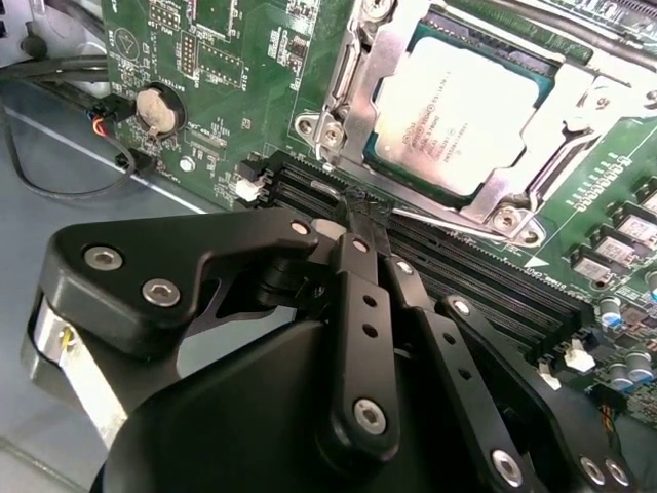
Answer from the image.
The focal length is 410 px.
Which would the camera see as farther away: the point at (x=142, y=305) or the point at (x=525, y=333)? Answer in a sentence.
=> Of the point at (x=142, y=305) and the point at (x=525, y=333), the more remote from the camera is the point at (x=525, y=333).
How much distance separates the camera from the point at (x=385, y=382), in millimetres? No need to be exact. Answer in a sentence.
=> The point at (x=385, y=382) lies at roughly 70 mm from the camera.
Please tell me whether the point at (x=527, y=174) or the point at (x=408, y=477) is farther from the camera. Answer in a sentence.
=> Of the point at (x=527, y=174) and the point at (x=408, y=477), the one with the larger depth is the point at (x=527, y=174).
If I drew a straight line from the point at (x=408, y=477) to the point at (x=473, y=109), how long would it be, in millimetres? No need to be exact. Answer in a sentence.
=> A string stretched from the point at (x=408, y=477) to the point at (x=473, y=109) would measure 103 mm.
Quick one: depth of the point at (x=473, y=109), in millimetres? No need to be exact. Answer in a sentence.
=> The camera sees the point at (x=473, y=109) at a depth of 123 mm.
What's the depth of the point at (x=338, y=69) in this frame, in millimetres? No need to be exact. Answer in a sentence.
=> The distance from the camera to the point at (x=338, y=69) is 135 mm.
